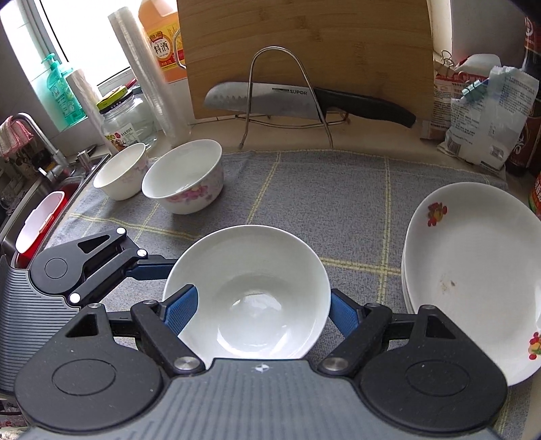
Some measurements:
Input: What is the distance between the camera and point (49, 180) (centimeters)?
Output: 53.3 cm
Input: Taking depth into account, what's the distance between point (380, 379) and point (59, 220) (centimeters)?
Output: 61.2 cm
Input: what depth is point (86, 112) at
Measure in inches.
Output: 16.8 in
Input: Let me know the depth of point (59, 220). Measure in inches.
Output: 16.7 in
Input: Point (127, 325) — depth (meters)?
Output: 0.078 m
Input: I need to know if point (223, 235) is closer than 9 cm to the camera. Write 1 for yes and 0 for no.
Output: 0
